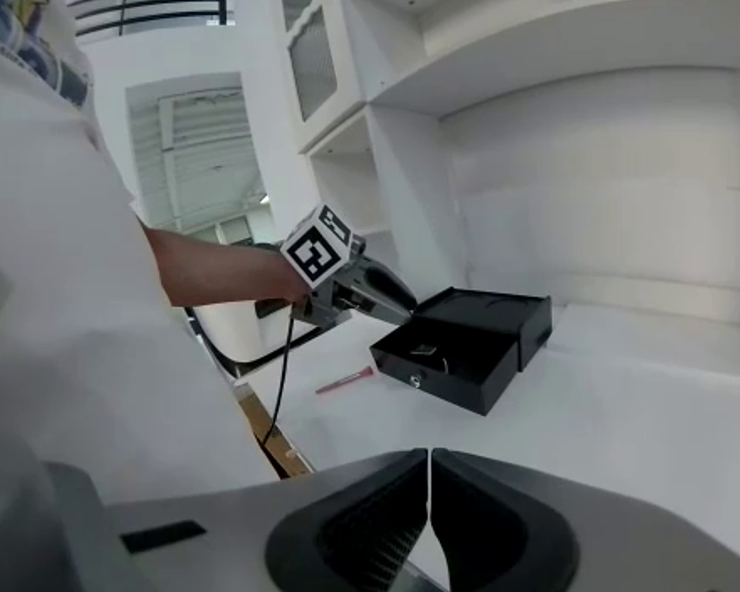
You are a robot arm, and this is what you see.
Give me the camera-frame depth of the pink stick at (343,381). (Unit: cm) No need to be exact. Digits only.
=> 48
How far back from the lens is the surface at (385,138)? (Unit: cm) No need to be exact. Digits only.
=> 49
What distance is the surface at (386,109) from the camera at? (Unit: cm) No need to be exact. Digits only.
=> 49
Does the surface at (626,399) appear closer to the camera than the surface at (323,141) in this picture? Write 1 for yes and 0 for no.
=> 1
